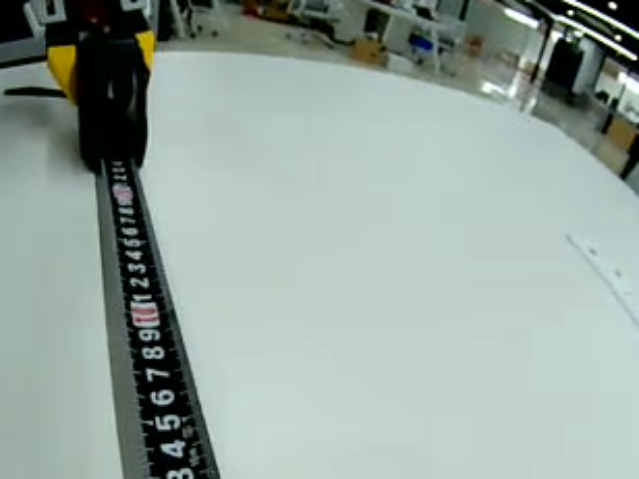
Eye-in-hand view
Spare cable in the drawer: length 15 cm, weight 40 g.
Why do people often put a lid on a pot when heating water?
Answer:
A lid traps heat and steam, so the water boils faster and uses less energy.
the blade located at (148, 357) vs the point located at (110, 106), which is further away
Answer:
The point located at (110, 106).
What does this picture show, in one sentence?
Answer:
It shows a black tape measure with white numbers laid out on a white table, with a black and yellow object at its far end and a cluttered workspace behind.
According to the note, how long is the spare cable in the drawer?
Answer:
15 cm
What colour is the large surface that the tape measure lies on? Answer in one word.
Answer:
White
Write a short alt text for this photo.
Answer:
A black measuring tape stretches across a white tabletop towards a black and yellow object.
